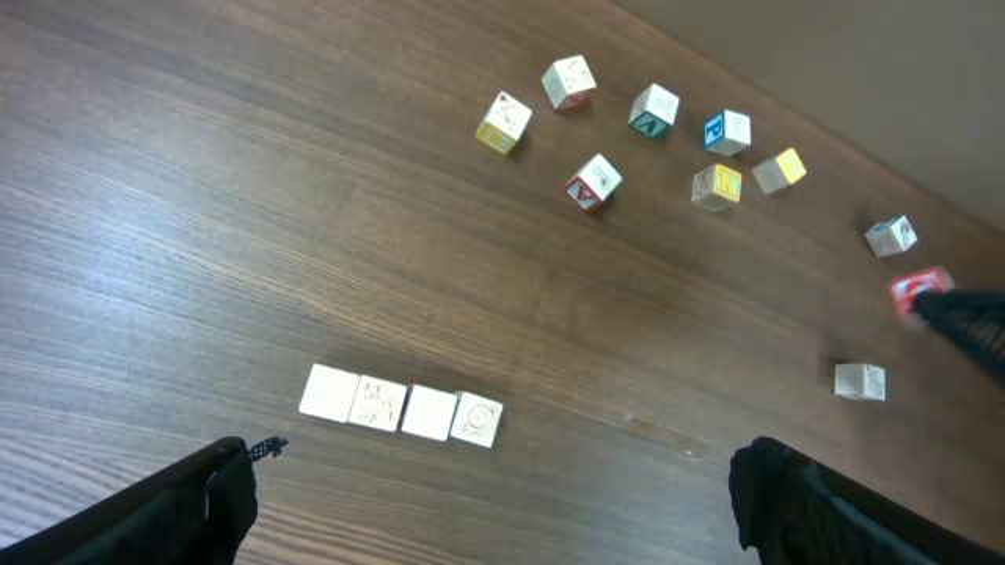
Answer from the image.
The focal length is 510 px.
Q1. Sweeping your eyes across the image from right to left, which do you reach first, the white cube located at (479, 410) or the yellow cube located at (716, 181)?
(1) the yellow cube
(2) the white cube
A1. (1)

Q2. After rotating the image 180 degrees, is the yellow cube located at (716, 181) on the right or left of the white cube located at (479, 410)?
(1) right
(2) left
A2. (2)

